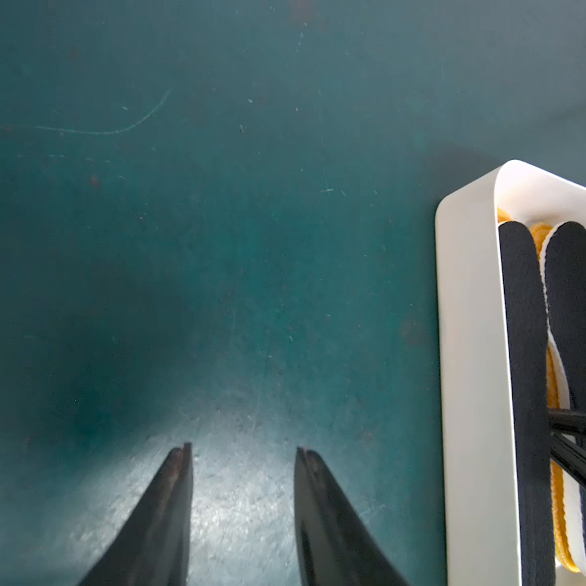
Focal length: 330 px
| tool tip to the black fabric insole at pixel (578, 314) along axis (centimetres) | 12.8 |
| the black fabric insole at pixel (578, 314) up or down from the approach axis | down |
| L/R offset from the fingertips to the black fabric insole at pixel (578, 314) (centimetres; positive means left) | -22.6 |
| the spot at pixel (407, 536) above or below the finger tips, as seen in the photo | below |
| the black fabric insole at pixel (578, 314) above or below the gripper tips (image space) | above |
